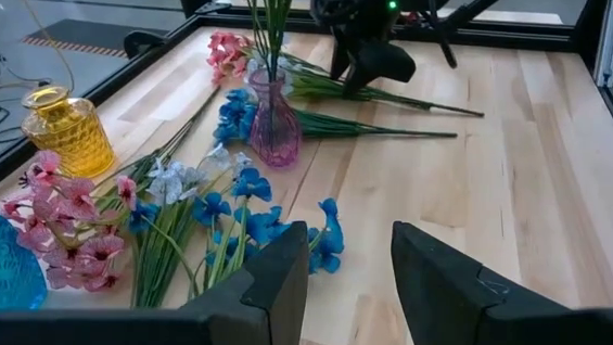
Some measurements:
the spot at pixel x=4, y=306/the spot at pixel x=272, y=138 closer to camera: spot at pixel x=4, y=306
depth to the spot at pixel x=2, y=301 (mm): 268
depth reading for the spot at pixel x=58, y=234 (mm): 289
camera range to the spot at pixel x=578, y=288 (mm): 284
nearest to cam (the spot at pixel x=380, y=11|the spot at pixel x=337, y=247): spot at pixel x=337, y=247
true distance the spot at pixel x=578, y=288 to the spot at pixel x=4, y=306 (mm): 457
